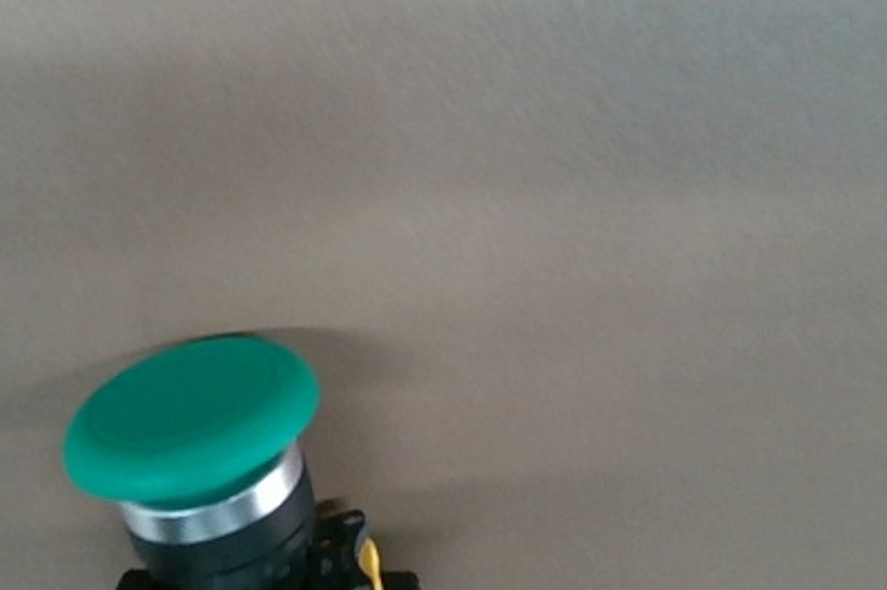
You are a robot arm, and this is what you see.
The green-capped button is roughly 3.7 cm across.
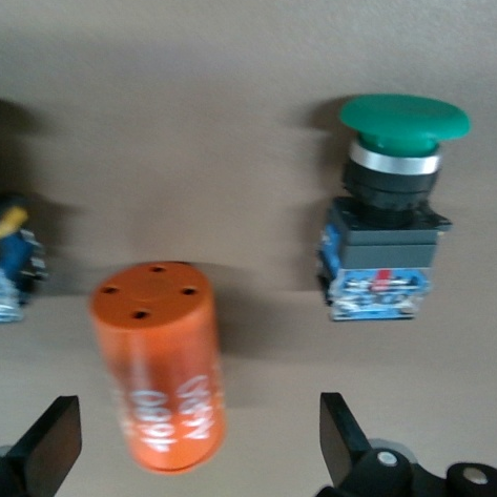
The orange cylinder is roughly 4.0 cm across.
